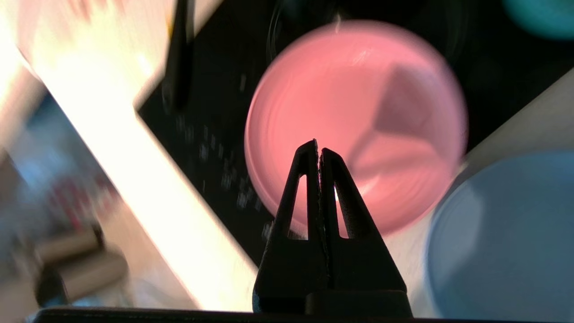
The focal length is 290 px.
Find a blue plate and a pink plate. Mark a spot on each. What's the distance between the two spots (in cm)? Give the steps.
Blue plate: at (507, 237), depth ~ 25.6 cm
Pink plate: at (354, 111), depth ~ 28.7 cm
Offset across the image ~ 17.5 cm
Depth offset = 28.7 - 25.6 = 3.1 cm
Distance = sqrt(offset across the image**2 + depth offset**2) = sqrt(17.5**2 + 3.1**2) = 17.8 cm
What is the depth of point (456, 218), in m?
0.266
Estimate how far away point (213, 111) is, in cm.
34.2
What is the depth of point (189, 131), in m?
0.355
